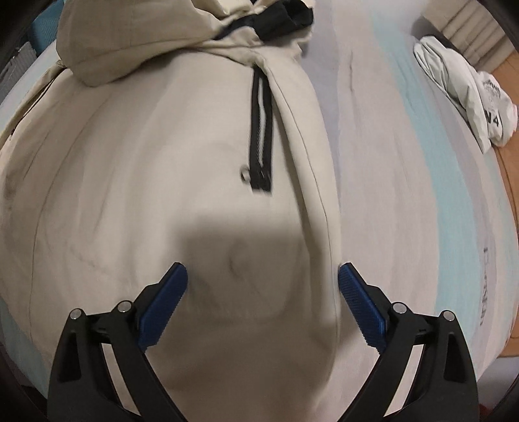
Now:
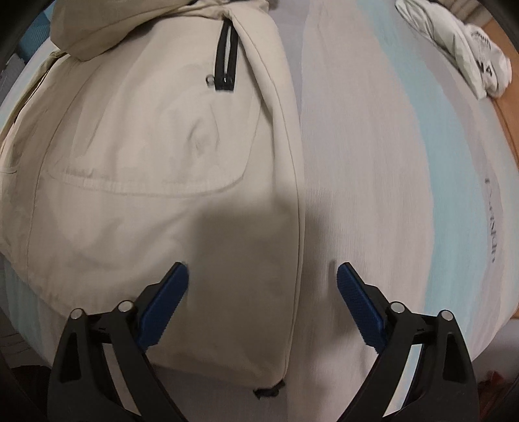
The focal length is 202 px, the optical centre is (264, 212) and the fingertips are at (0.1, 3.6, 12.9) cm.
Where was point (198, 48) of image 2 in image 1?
[228, 115]
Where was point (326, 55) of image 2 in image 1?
[361, 131]
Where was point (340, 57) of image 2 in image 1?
[373, 132]
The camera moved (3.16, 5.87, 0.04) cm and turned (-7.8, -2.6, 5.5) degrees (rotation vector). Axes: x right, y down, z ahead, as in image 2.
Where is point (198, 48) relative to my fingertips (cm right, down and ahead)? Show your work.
In image 1: (228, 115)
Lens distortion: too large to triangulate
Depth ≈ 13.5 cm
Right of the camera ≈ -6.2 cm
Down from the camera ≈ -15.5 cm
Offset = (right, down, depth) - fingertips = (-6.2, -15.5, 13.5) - (0.1, 3.6, 12.9) = (-6.3, -19.1, 0.6) cm
Would the fingertips close on that exact spot? no
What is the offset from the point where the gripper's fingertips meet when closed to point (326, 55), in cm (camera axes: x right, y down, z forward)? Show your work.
In image 1: (361, 131)
Lens distortion: too large to triangulate
Depth ≈ 15.6 cm
Right of the camera ≈ 6.6 cm
Down from the camera ≈ -16.4 cm
Offset = (right, down, depth) - fingertips = (6.6, -16.4, 15.6) - (0.1, 3.6, 12.9) = (6.5, -20.0, 2.7) cm
Would the fingertips close on that exact spot? no
